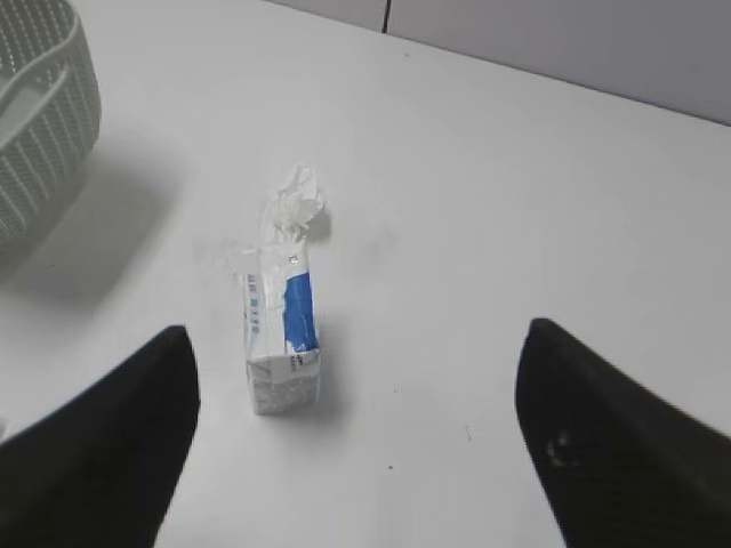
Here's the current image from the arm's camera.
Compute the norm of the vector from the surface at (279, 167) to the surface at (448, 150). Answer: approximately 13.9 centimetres
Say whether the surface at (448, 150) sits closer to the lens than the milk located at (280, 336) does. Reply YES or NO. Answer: NO
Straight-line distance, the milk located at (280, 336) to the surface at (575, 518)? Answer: approximately 18.5 centimetres
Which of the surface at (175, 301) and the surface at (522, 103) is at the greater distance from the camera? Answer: the surface at (522, 103)
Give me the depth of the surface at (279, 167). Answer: approximately 43.8 centimetres
